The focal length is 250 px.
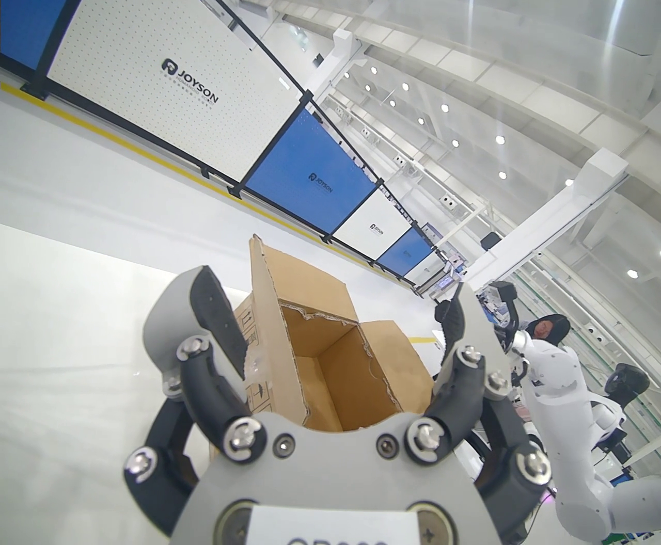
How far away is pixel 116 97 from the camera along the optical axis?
5.007ft

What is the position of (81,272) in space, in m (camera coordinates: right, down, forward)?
(-0.407, -0.002, 0.370)

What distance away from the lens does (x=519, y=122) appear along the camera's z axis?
21.568ft

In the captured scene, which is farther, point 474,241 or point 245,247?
point 474,241

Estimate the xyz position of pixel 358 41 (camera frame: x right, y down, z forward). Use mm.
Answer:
(648, -7024, 7088)

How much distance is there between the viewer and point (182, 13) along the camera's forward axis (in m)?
1.373

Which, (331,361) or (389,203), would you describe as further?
(389,203)

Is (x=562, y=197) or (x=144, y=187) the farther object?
(x=562, y=197)

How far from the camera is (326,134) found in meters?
2.429

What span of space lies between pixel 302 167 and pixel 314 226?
0.852 m

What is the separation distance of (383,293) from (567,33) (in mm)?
6902

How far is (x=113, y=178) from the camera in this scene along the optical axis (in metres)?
1.370

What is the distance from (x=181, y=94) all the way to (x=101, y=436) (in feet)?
7.255

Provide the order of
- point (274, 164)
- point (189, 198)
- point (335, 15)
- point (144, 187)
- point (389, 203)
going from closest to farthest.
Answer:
point (144, 187) → point (189, 198) → point (274, 164) → point (389, 203) → point (335, 15)

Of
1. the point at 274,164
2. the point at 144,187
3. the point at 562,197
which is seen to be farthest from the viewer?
the point at 562,197

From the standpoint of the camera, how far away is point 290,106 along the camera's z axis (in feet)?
6.833

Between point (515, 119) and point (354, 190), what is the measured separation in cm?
680.2

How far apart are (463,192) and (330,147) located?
725.2 cm

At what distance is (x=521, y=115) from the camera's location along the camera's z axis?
637.3 cm

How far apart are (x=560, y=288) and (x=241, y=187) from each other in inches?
374.42

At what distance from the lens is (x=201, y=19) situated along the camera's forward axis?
143.8 cm

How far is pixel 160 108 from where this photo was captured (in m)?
1.684

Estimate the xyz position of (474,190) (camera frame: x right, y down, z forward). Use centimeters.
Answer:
(460.1, -277.8, 809.3)
